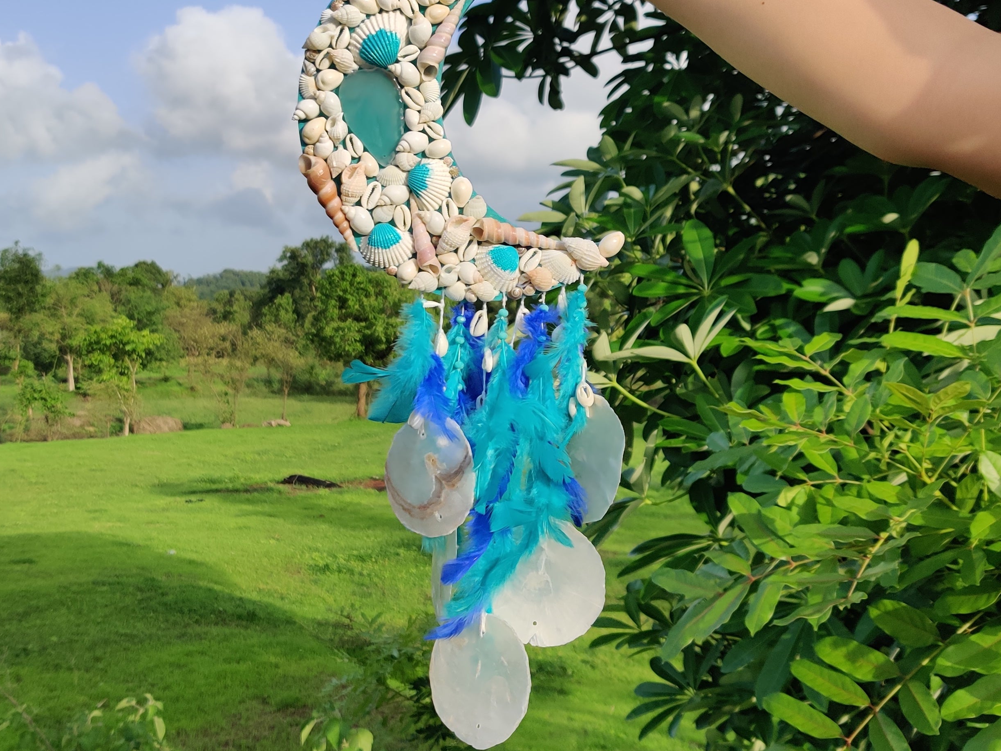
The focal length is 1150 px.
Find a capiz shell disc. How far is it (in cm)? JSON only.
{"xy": [482, 682], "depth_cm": 65.5}
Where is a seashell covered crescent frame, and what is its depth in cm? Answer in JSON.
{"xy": [405, 120], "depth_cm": 68.0}
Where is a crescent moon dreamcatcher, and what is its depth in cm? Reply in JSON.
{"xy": [465, 328], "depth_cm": 67.6}
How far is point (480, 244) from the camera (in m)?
0.67
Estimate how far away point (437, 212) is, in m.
0.66
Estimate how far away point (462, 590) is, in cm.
67.0
